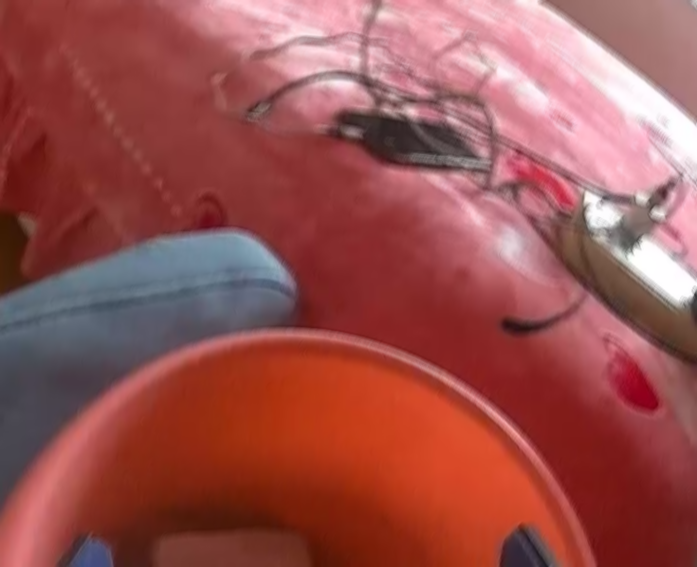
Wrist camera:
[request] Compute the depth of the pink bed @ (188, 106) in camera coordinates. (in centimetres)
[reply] 42 cm
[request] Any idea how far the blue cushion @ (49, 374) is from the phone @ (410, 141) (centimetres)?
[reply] 33 cm
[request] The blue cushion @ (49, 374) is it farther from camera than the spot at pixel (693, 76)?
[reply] No
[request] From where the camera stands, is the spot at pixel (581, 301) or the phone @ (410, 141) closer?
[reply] The spot at pixel (581, 301)
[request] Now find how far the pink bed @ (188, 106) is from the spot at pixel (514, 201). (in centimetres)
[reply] 26 cm
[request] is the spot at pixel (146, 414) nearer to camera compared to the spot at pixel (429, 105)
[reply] Yes
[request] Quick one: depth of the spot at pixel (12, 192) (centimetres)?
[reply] 59 cm
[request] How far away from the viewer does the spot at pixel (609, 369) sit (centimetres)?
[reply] 33 cm
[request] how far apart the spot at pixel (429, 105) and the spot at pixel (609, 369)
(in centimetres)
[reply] 29 cm
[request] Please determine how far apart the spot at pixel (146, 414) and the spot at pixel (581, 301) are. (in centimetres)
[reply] 30 cm
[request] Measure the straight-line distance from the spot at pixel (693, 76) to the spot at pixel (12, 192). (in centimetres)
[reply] 274 cm
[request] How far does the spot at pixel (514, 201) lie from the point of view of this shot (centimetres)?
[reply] 44 cm
